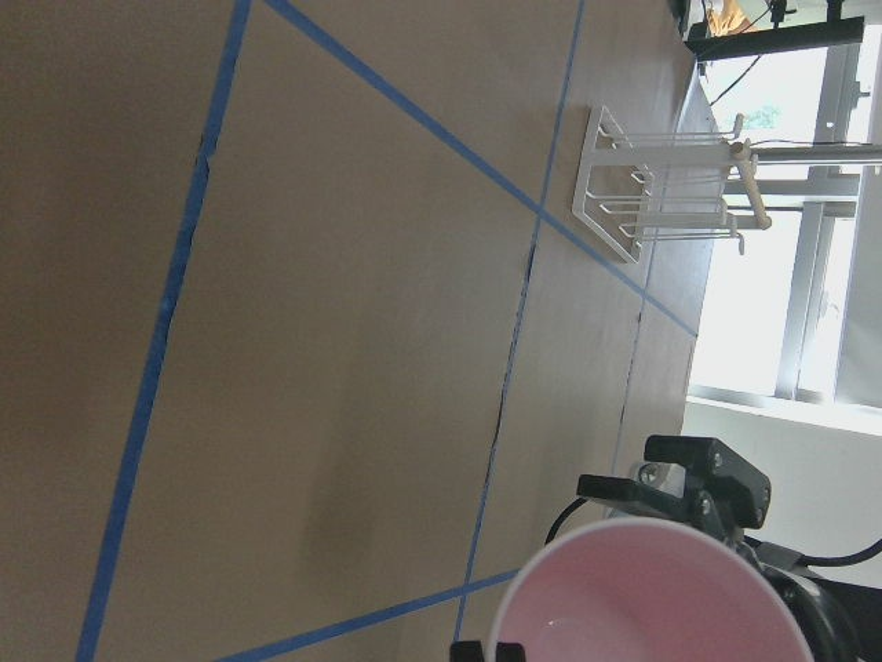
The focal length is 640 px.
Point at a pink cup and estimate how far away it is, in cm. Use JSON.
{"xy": [629, 589], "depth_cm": 25.3}
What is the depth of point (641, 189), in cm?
93.6
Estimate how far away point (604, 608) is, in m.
0.258
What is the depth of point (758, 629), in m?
0.230
